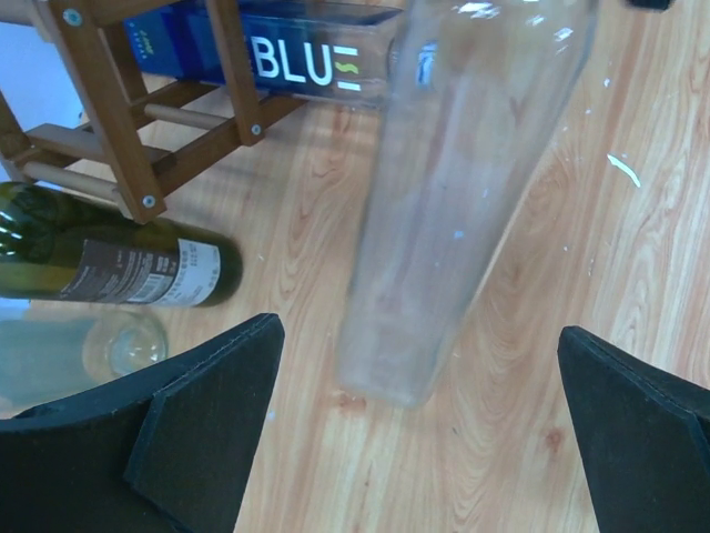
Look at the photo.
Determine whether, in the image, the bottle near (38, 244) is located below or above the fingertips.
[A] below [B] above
[B]

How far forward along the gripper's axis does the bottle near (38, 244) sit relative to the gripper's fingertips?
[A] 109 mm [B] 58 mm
[A]

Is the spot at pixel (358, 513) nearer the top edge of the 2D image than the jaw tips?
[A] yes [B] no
[B]

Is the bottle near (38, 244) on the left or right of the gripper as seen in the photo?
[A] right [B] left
[B]

